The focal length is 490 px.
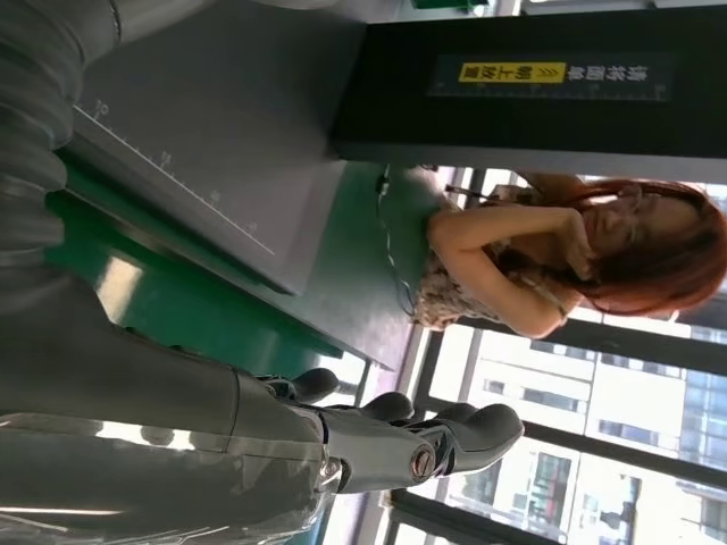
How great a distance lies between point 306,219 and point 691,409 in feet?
6.669

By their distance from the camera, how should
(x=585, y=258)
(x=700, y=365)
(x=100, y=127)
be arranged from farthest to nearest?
(x=700, y=365) → (x=585, y=258) → (x=100, y=127)

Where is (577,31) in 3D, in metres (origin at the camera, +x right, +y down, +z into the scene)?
(0.166, -0.187, 0.369)

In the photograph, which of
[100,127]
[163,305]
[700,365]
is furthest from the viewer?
[700,365]

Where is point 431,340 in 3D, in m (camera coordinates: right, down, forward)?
(0.333, 0.332, 2.375)

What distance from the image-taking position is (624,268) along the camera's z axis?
62.5 cm

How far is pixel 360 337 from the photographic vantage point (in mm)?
599

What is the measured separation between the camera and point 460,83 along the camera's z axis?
0.396 m

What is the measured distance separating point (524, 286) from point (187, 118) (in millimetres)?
545

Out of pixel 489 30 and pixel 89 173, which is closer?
pixel 89 173

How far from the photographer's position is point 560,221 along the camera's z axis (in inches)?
26.19

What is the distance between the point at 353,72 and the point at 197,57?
18.0cm

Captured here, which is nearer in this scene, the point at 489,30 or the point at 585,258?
the point at 489,30

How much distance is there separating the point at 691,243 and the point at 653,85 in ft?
1.133

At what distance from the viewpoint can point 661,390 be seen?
1.898m

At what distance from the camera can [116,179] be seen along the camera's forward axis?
27.4 centimetres

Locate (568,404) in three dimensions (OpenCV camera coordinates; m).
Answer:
(0.889, 0.574, 2.056)

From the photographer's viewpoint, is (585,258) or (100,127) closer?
(100,127)

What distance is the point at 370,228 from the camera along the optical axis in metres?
0.566

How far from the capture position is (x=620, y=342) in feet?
6.563

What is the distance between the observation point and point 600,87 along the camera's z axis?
0.350 meters

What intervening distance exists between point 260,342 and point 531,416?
75.16 inches

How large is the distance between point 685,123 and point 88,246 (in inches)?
15.94
